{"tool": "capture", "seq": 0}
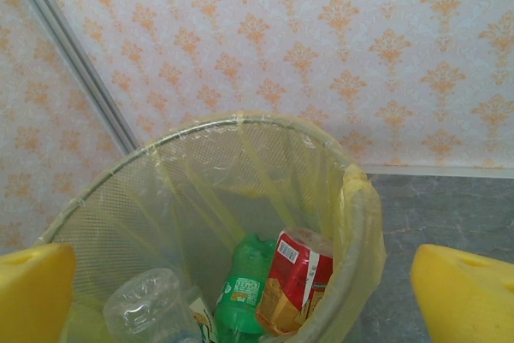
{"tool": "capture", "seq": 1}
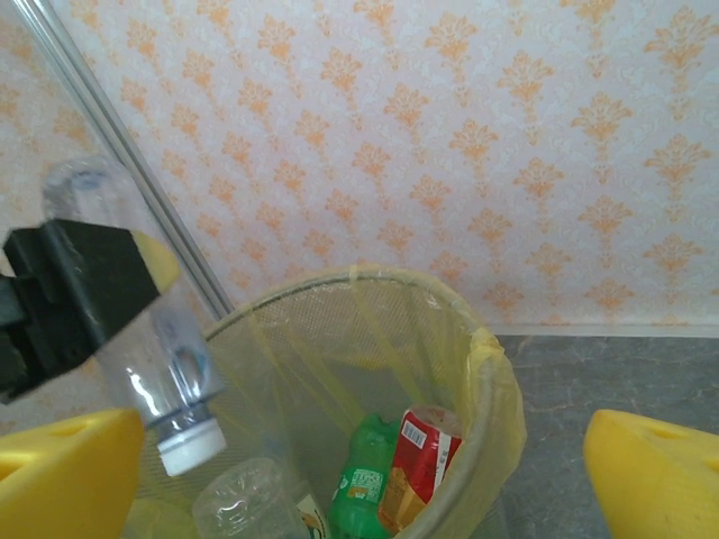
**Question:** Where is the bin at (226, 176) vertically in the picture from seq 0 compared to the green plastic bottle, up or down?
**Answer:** Up.

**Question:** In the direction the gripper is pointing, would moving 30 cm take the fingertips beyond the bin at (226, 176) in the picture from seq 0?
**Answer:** Yes.

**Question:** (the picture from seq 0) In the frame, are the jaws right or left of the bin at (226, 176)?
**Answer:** Right.

